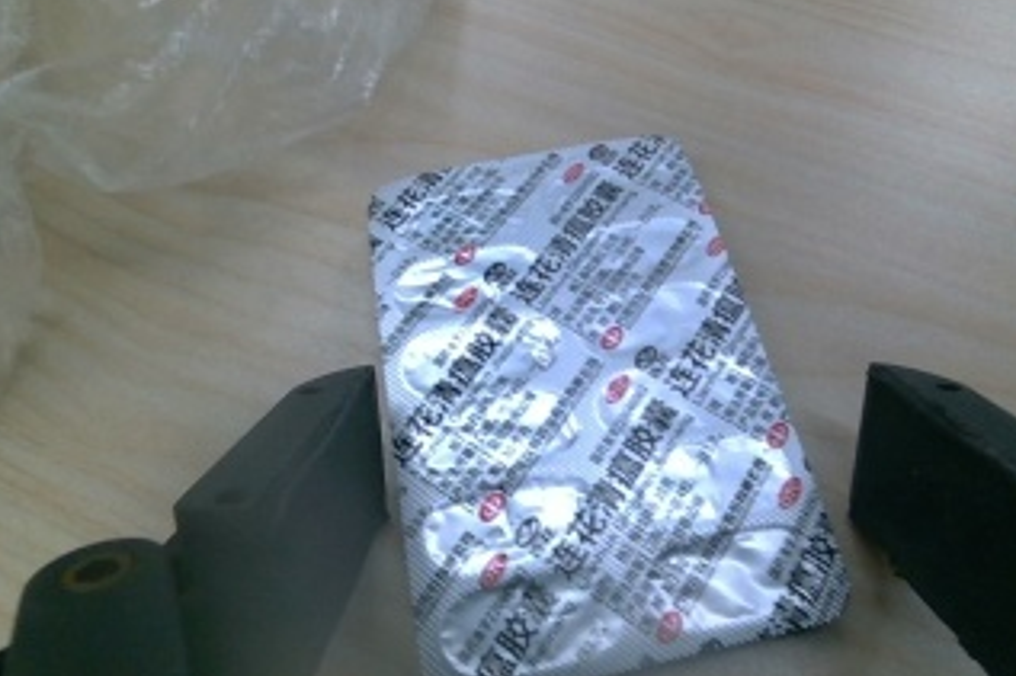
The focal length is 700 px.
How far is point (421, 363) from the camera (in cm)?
10.6
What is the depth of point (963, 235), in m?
0.126
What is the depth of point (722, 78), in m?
0.143
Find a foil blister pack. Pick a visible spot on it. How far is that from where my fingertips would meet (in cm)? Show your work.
Where the fingertips would meet: at (614, 418), depth ≈ 11.2 cm
Foil blister pack: at (613, 523), depth ≈ 9.5 cm
Forward = object depth - fingertip depth = 9.5 - 11.2 = -1.7 cm
Right of the fingertips ≈ -0.1 cm
Down from the fingertips ≈ 1.3 cm
Distance = √(forward² + right² + down²) = √((-1.7)² + (-0.1)² + 1.3²) = 2.1 cm
